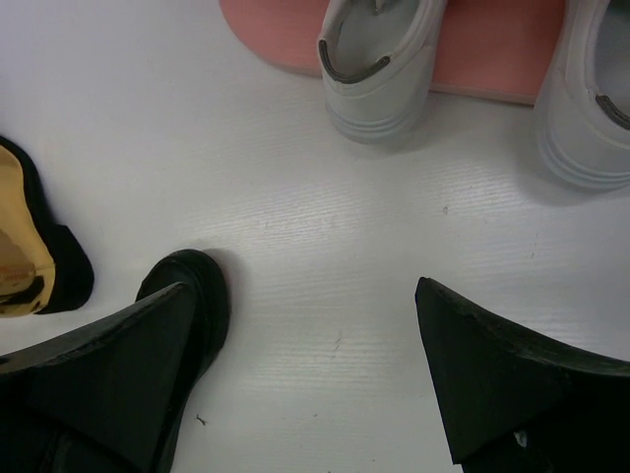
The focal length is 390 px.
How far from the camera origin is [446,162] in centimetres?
29.3

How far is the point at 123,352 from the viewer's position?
96 mm

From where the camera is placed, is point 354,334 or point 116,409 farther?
point 354,334

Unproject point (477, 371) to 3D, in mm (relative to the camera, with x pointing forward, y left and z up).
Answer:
(94, -39, -32)

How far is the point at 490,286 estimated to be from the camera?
0.284m

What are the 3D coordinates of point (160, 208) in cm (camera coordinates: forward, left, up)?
(36.9, 14.8, 2.9)

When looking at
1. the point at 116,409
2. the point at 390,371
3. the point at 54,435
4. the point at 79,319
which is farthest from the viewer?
the point at 79,319

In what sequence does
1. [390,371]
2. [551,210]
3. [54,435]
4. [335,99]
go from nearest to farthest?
[54,435] → [335,99] → [551,210] → [390,371]

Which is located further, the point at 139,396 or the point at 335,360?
the point at 335,360

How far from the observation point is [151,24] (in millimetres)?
370

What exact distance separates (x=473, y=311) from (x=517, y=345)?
0.024 meters

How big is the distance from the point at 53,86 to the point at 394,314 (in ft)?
1.372

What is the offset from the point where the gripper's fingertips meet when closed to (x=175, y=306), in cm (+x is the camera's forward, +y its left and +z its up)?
(-1.8, 4.2, -0.4)

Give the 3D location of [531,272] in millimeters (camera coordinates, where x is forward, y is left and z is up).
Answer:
(276, -153, -24)

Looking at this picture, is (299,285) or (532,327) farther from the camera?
(299,285)

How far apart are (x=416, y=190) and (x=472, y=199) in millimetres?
41

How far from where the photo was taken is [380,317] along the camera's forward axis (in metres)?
0.308

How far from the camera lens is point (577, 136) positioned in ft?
0.635

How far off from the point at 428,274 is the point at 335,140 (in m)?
0.130

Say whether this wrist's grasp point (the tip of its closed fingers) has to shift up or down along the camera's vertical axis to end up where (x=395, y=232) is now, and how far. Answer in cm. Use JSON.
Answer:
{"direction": "up", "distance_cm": 2.5}

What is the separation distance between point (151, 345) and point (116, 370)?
1.9 cm

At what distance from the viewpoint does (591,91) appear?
17.7cm

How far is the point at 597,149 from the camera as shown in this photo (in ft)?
0.621

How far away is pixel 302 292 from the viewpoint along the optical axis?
327mm

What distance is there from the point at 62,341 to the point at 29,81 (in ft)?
1.507

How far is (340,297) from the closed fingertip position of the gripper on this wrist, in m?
0.173

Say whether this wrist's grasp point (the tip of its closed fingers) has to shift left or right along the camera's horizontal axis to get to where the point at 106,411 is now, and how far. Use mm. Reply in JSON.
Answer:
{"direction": "left", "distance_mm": 43}
